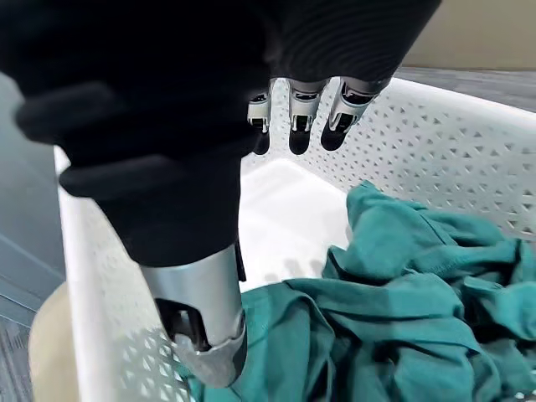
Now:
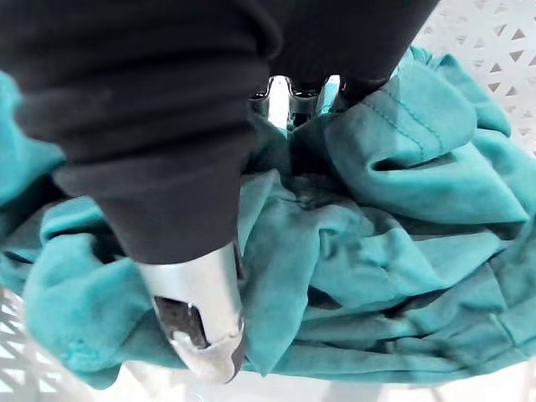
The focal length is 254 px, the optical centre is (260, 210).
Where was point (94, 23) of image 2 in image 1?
on the gripper
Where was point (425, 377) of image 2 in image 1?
out of view
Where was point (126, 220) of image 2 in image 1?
on the gripper
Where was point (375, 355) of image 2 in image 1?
out of view
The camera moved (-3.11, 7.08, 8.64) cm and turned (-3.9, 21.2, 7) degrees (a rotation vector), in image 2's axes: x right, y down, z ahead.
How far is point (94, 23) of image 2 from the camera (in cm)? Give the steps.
Match in image 1: it moves with the camera, so can't triangulate
Depth by eye ≈ 3.6 cm
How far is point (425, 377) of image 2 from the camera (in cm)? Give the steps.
Match in image 1: out of view, so can't triangulate
Depth by eye ≈ 9.9 cm
